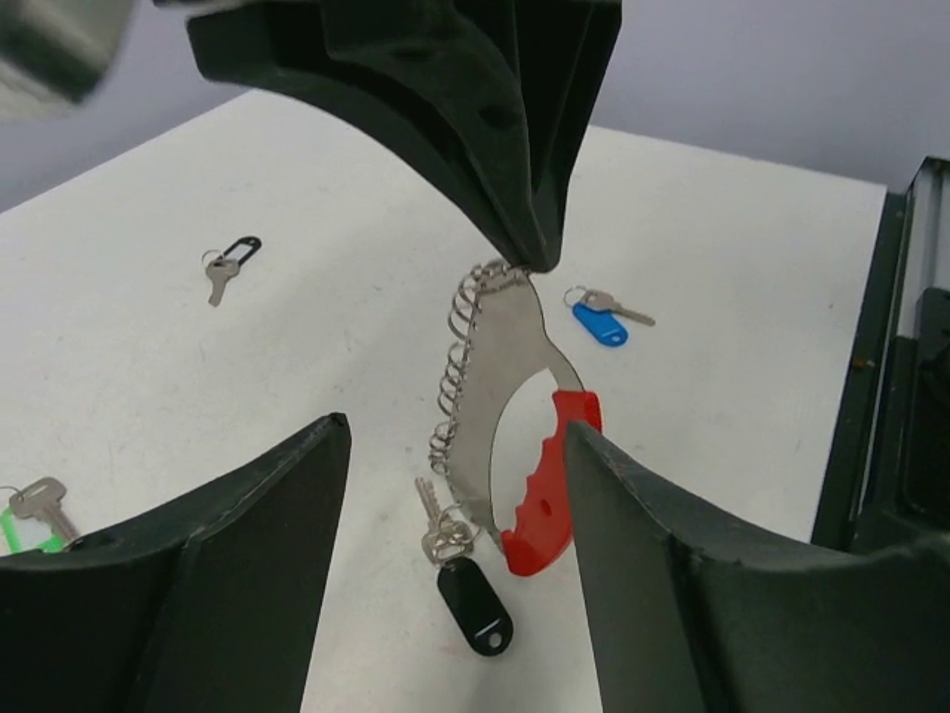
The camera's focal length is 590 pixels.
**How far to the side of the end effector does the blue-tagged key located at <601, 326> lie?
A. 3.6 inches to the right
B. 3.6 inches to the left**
A

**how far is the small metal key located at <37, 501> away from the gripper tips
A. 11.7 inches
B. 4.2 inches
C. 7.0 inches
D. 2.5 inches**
A

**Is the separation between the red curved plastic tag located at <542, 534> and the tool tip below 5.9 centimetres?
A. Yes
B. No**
B

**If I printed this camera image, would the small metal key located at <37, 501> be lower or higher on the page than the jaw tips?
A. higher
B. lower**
B

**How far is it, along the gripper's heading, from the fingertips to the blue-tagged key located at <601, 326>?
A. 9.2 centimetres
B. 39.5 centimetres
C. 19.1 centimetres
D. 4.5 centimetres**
C

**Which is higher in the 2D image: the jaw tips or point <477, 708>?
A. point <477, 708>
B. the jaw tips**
B

